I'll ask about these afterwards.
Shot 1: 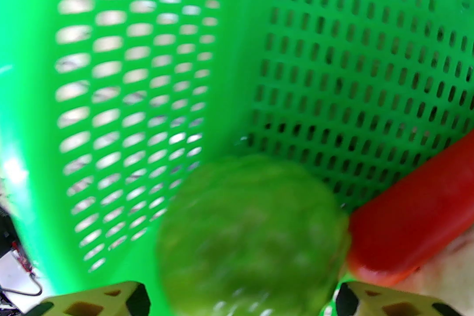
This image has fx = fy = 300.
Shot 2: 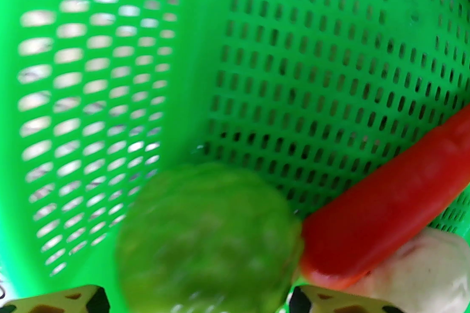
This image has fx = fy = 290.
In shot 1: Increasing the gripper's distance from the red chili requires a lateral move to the left.
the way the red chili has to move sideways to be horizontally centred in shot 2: left.
